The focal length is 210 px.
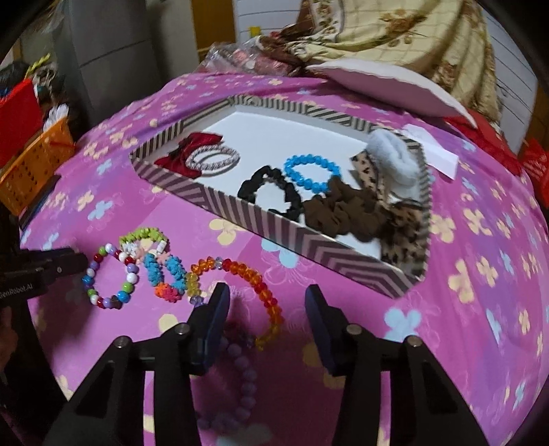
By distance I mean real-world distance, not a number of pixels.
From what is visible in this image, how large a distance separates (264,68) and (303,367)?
0.951m

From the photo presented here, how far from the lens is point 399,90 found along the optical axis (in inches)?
12.55

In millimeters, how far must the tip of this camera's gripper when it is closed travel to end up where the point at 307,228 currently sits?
48

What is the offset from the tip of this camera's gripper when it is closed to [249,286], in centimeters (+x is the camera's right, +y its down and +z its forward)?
(-1.2, 0.1, 2.1)

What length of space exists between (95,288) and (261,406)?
0.177 metres

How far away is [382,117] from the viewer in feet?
1.153

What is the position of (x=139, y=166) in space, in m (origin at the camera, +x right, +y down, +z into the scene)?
(-0.155, -0.084, 0.215)

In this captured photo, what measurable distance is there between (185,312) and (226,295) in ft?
0.169

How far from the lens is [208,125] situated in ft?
1.021

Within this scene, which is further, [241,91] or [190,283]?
[241,91]

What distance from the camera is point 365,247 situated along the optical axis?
0.163 metres

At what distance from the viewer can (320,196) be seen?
17.8cm

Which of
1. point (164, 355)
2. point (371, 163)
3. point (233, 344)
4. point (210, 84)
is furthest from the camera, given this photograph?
point (210, 84)

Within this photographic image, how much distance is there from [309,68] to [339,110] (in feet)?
0.416

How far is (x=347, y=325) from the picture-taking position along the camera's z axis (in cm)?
8.2

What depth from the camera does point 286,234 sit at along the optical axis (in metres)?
0.148

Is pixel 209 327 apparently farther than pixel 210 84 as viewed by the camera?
No

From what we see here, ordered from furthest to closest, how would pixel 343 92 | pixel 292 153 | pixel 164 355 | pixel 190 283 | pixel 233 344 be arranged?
pixel 343 92, pixel 292 153, pixel 190 283, pixel 233 344, pixel 164 355

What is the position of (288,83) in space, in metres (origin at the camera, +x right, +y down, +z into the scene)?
(0.071, -0.446, 0.502)

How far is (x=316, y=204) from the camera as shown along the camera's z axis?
17.3cm

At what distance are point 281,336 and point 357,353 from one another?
0.241 feet

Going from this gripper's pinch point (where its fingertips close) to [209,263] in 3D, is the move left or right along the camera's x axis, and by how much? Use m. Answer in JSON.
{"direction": "left", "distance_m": 0.044}

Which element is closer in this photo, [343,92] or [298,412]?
[298,412]

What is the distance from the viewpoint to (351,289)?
0.473 ft

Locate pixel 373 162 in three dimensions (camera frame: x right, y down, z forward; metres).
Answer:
(0.110, -0.073, 0.183)

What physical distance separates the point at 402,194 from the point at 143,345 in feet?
0.811

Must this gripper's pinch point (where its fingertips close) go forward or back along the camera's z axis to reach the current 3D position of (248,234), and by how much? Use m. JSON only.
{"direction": "forward", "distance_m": 0.050}
